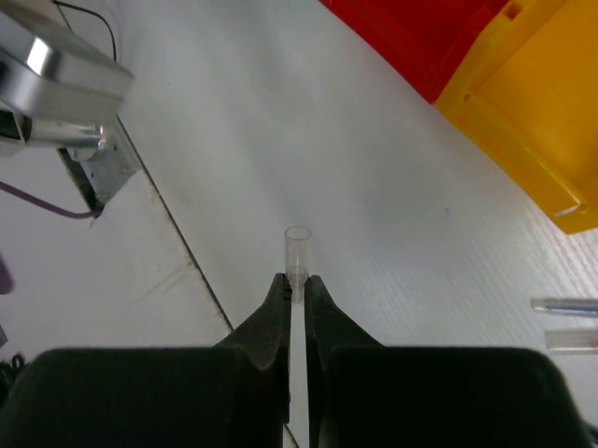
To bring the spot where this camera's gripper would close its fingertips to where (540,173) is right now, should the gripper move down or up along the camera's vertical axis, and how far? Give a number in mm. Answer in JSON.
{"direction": "up", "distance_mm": 55}

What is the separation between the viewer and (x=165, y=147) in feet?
1.33

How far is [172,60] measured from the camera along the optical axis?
381mm

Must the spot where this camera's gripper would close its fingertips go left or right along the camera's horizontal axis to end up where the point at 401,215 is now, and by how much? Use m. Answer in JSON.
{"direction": "right", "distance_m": 0.082}

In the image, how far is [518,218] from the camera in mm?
262

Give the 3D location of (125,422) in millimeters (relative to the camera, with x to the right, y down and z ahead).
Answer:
(-15, 16, 30)

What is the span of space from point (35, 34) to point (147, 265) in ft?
1.26

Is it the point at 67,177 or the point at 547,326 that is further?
the point at 67,177

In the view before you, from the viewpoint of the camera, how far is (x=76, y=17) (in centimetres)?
43.5

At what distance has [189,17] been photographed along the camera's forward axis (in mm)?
361

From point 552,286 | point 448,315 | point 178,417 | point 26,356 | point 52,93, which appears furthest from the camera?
point 26,356

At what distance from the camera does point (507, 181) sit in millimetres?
261

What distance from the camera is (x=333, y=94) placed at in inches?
12.14

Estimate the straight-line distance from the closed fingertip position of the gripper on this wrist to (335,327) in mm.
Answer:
58

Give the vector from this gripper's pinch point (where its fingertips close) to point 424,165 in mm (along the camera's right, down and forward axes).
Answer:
(96, -71, 136)

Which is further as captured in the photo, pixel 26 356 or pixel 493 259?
pixel 26 356

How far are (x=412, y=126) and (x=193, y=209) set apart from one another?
0.803 ft

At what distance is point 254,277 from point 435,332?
18.2 cm

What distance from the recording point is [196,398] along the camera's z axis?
0.03 metres

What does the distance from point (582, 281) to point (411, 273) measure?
0.12m

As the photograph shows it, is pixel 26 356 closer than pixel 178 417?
No

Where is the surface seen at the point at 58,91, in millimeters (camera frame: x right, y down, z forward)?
(-72, -40, 107)

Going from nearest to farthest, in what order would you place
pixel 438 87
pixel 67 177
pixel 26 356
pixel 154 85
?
pixel 438 87
pixel 154 85
pixel 67 177
pixel 26 356

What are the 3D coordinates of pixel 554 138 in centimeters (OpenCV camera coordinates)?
(16.5, -5.8, 23.9)

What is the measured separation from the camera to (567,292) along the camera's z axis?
0.838ft

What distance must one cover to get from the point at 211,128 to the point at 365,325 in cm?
24.5

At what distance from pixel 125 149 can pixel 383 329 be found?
34.9 centimetres
